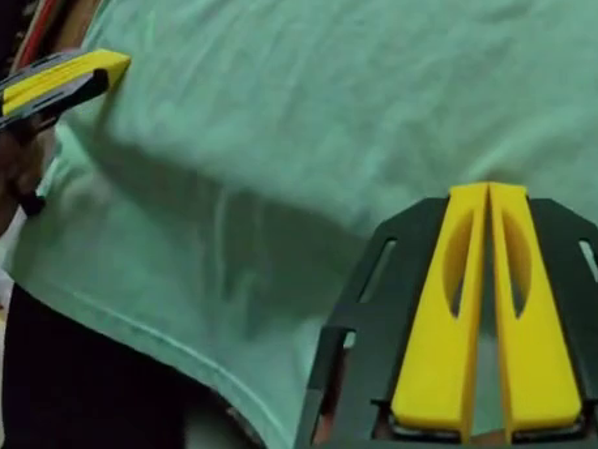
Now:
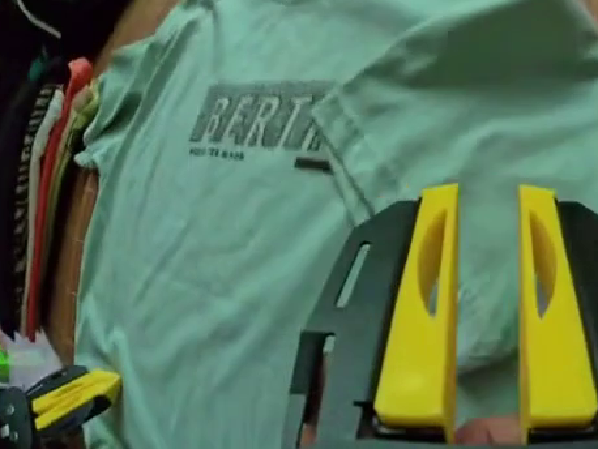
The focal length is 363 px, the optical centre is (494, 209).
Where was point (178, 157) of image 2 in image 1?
out of view
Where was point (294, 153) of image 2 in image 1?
out of view
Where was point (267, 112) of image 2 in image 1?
out of view
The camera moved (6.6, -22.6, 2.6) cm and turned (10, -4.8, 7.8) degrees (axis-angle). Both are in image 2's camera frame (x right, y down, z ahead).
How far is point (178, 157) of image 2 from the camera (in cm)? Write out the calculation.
Match in image 1: out of view, so can't triangulate
Depth by eye ≈ 27.5 cm
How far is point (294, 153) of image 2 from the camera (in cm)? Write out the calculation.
Match in image 1: out of view, so can't triangulate
Depth by eye ≈ 24.3 cm
